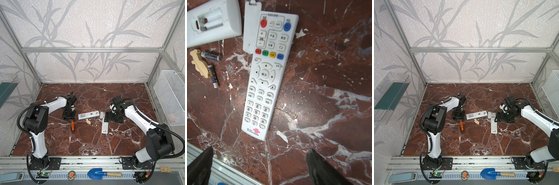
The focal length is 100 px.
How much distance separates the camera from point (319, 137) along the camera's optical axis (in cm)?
18.2

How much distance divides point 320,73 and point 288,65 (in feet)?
0.142

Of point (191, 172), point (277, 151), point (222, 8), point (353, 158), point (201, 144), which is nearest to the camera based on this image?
point (191, 172)

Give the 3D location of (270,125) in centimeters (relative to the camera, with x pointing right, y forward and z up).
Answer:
(-1.8, 19.7, -5.9)

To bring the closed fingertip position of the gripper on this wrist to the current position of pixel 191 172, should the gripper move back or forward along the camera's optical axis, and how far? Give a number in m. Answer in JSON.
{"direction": "back", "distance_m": 0.036}

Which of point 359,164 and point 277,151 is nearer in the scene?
point 359,164

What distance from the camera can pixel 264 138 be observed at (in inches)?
7.11

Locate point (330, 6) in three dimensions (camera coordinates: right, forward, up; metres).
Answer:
(0.055, 0.132, 0.091)

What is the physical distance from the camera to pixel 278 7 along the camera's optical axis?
14.0cm

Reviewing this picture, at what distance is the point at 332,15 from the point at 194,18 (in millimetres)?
195

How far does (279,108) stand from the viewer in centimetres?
18.3

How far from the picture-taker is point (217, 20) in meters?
0.145

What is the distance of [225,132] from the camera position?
0.231 m

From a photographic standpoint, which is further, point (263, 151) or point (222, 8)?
point (263, 151)

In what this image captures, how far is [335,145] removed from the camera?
181 millimetres

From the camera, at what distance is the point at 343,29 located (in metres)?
0.137

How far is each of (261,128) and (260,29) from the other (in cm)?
13.9

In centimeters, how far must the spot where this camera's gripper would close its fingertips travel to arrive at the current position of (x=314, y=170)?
4.7

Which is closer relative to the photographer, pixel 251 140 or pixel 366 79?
pixel 366 79

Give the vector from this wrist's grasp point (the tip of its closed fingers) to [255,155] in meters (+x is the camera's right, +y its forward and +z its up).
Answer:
(-0.034, 0.139, -0.084)

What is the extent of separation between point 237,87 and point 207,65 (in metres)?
0.077

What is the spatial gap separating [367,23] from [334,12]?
0.034 m

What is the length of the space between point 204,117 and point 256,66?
205 millimetres

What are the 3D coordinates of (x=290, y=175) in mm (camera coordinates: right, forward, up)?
(20, 222, -159)

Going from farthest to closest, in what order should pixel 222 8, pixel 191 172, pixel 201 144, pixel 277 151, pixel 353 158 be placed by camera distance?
pixel 201 144
pixel 277 151
pixel 353 158
pixel 222 8
pixel 191 172

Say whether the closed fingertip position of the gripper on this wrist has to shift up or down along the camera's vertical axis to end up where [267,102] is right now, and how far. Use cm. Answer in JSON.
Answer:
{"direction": "up", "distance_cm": 3.7}

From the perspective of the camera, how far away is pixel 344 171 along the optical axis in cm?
19.1
